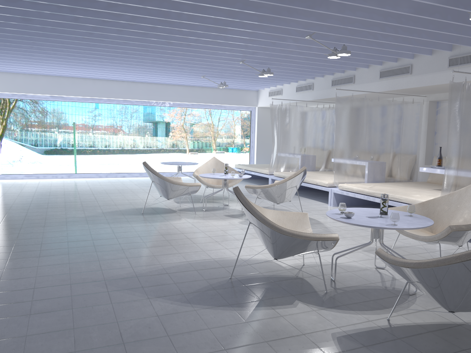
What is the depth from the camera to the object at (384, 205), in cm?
330.0
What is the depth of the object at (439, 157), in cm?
613.9
